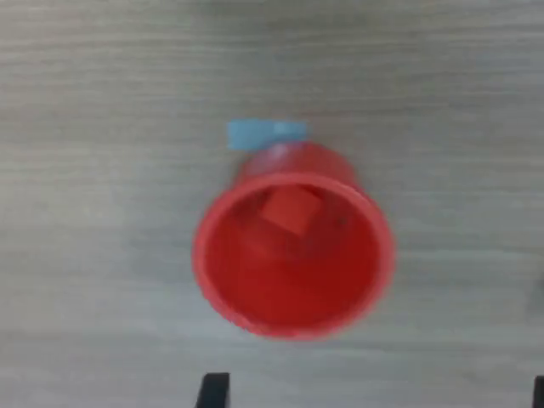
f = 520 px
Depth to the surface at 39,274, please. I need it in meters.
0.343 meters
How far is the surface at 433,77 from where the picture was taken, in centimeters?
27.4 centimeters
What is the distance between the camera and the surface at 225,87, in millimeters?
282 millimeters
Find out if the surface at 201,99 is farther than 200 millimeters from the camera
yes
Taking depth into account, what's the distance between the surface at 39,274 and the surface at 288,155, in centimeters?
19.4 centimeters
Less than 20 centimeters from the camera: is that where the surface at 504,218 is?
no
